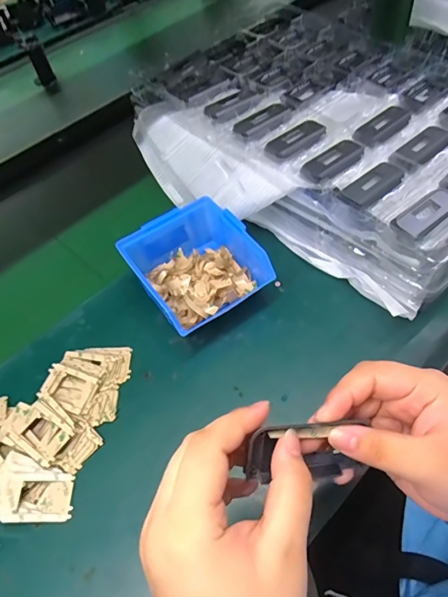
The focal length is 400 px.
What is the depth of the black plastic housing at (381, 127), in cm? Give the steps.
Opposite edges: (360, 142), (406, 111)
True size ≈ 6.7 cm
Size in the image = sqrt((406 - 360)^2 + (142 - 111)^2) = 55 px
Distance from the camera = focal length * true size / size in the image = 400 * 6.7 / 55 = 48.7 cm
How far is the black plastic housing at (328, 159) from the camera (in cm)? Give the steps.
Opposite edges: (306, 179), (360, 145)
True size ≈ 7.2 cm
Size in the image = sqrt((360 - 306)^2 + (179 - 145)^2) = 64 px
Distance from the camera = focal length * true size / size in the image = 400 * 7.2 / 64 = 45.0 cm
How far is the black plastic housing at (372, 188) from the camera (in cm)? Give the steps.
Opposite edges: (350, 202), (400, 168)
True size ≈ 6.4 cm
Size in the image = sqrt((400 - 350)^2 + (202 - 168)^2) = 60 px
Distance from the camera = focal length * true size / size in the image = 400 * 6.4 / 60 = 42.7 cm
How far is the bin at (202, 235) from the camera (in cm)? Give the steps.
Opposite edges: (145, 291), (245, 226)
True size ≈ 13.3 cm
Size in the image = sqrt((245 - 145)^2 + (291 - 226)^2) = 119 px
Distance from the camera = focal length * true size / size in the image = 400 * 13.3 / 119 = 44.7 cm
